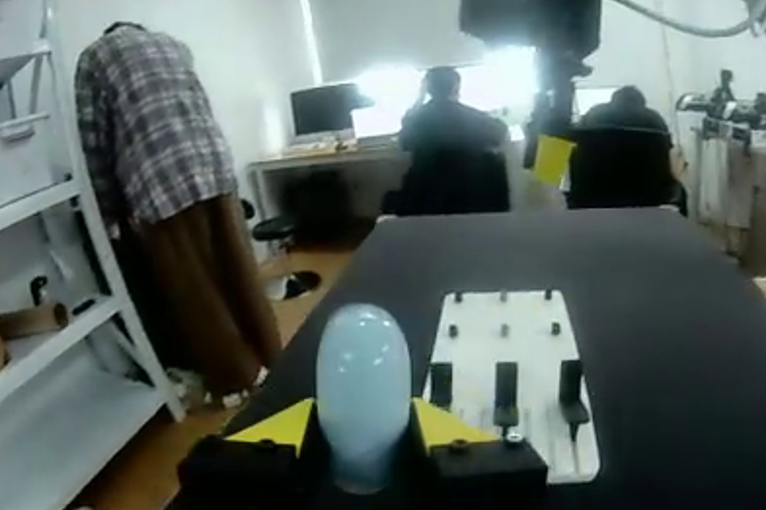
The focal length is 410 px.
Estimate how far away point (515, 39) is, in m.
0.27
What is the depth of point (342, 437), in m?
0.10
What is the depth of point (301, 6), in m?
2.68
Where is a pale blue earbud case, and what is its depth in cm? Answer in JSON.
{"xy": [363, 392], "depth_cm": 10.1}
